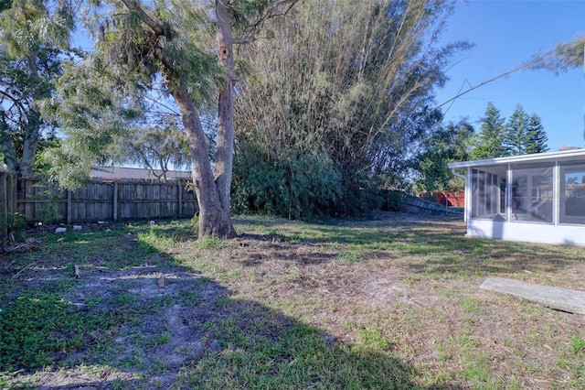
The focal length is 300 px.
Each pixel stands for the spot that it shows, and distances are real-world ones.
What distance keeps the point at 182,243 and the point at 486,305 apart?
170 inches

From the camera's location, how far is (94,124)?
4.55 m

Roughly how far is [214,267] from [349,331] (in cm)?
221

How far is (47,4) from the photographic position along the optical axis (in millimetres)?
4727

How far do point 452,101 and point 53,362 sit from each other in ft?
36.6

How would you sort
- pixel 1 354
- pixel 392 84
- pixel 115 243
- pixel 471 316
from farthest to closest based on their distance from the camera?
pixel 392 84 > pixel 115 243 > pixel 471 316 > pixel 1 354

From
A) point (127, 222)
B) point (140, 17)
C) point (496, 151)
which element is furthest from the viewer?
point (496, 151)

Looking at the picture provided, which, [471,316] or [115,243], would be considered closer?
[471,316]

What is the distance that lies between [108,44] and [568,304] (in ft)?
21.8

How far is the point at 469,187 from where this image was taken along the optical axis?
767 cm

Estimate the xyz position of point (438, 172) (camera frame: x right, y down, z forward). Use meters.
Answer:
(6.65, -1.02, 13.87)

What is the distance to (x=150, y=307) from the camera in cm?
280

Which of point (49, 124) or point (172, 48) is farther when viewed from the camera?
point (49, 124)

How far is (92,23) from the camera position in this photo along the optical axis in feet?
15.5

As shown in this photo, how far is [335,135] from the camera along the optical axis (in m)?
10.0

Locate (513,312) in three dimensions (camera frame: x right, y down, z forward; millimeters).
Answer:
(1953, 1039, 2689)

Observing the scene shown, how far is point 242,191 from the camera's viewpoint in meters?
9.52

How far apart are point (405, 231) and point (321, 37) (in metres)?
6.07

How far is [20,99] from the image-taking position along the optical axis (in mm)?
9039

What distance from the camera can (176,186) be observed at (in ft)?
31.7

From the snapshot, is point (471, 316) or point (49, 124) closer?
point (471, 316)

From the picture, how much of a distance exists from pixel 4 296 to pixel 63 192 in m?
5.52

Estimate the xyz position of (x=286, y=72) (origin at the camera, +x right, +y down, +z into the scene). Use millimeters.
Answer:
(-177, -3642, 9070)
